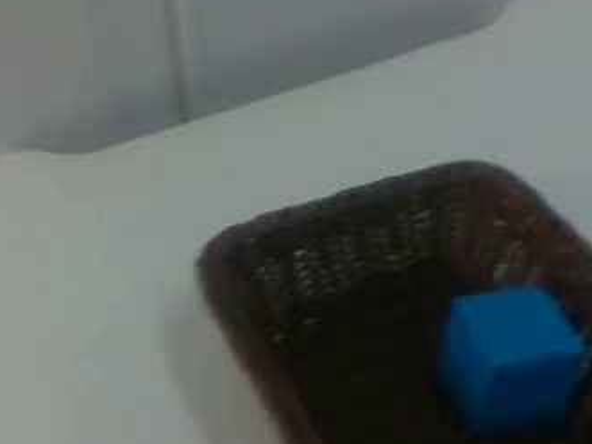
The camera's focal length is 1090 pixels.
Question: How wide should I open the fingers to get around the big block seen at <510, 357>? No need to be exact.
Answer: 8 cm.

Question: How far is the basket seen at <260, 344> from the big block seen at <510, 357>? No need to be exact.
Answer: 12 cm.

